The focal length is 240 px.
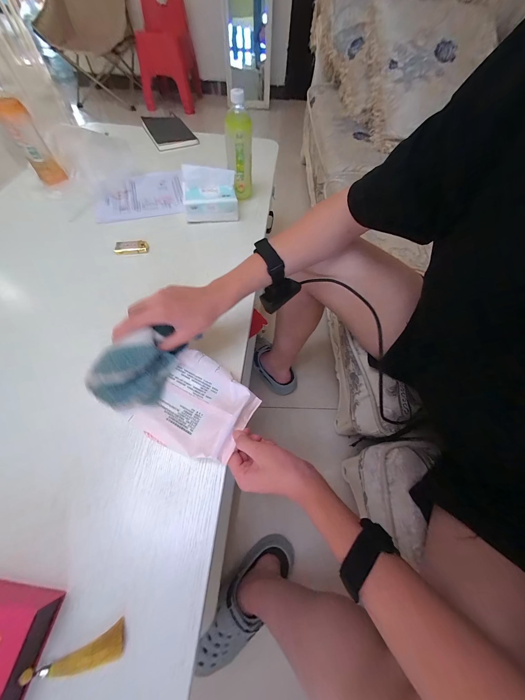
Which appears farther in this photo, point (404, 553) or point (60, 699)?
point (404, 553)

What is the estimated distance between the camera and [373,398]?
474 millimetres

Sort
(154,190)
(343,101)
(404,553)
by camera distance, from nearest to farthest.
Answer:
1. (404,553)
2. (154,190)
3. (343,101)

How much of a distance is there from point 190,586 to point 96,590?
0.111 metres

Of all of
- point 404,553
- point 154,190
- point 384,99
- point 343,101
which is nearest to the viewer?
point 404,553

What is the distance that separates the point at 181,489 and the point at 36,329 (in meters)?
0.600

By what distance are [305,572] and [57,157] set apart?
3.970 ft

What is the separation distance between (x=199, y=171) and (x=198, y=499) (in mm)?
680

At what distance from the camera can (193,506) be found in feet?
1.087

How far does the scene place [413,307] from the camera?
1.382 ft

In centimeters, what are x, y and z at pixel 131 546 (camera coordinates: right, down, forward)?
(-17.1, 25.6, 31.2)

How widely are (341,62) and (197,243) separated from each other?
1.299 meters

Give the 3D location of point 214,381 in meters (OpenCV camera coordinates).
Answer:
(-0.075, 0.049, 0.371)

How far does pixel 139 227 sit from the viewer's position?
614 millimetres

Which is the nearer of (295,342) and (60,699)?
(60,699)

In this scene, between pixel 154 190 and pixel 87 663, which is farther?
pixel 154 190

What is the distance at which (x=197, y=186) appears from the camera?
58.4 centimetres

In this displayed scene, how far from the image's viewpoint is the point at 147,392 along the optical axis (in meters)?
0.353

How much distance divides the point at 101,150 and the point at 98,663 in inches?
40.23

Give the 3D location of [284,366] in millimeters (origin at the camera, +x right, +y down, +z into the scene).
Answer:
(70, 53, 760)

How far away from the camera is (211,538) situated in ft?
1.029

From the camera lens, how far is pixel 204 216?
60.8cm

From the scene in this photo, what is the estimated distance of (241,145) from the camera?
568mm
